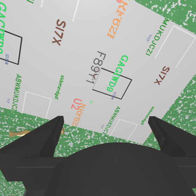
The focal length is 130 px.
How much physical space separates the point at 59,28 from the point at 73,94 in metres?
0.096

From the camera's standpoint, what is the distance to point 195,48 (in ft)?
0.646

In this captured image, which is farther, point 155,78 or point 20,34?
point 155,78

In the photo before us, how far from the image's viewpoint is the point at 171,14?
0.174 meters

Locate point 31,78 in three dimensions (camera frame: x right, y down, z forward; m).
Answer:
(-0.099, -0.029, 0.202)

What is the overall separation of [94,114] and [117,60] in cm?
10.1

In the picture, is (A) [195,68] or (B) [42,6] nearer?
(B) [42,6]

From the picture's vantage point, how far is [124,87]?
21.9cm

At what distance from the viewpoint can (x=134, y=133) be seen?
26.8cm

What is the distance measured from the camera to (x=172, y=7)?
0.171 m

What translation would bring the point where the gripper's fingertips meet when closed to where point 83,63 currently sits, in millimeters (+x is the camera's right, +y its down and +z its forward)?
(-28, -68, 82)

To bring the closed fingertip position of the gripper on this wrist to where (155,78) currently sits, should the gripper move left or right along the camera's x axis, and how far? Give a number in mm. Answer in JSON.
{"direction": "right", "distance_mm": 84}

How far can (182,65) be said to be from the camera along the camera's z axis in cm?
20.8

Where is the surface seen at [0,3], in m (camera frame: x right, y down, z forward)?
(-0.114, -0.109, 0.157)

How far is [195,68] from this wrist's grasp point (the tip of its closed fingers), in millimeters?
187

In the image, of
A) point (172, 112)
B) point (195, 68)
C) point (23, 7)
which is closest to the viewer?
point (23, 7)

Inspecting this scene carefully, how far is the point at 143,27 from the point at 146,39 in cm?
1.6

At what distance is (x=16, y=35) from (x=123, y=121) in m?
0.212

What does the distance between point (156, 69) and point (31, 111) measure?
21.4cm

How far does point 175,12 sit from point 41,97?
0.225 m

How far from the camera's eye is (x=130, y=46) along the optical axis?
0.190 meters

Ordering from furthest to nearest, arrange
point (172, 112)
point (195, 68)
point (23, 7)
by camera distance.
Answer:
point (172, 112) > point (195, 68) > point (23, 7)

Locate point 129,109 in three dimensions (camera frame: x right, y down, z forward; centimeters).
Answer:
(5.6, 2.1, 24.0)

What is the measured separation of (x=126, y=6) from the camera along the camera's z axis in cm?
16.7

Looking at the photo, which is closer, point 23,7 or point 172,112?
point 23,7

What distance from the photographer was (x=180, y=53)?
0.652 ft
